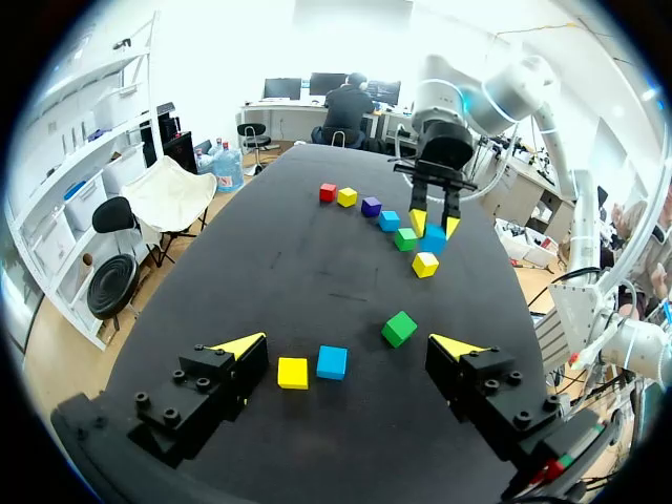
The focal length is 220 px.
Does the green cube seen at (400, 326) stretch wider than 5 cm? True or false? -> false
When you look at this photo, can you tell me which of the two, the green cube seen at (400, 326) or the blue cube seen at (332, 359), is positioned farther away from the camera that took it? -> the green cube
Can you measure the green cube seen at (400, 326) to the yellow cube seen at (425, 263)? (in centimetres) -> around 12.8 cm
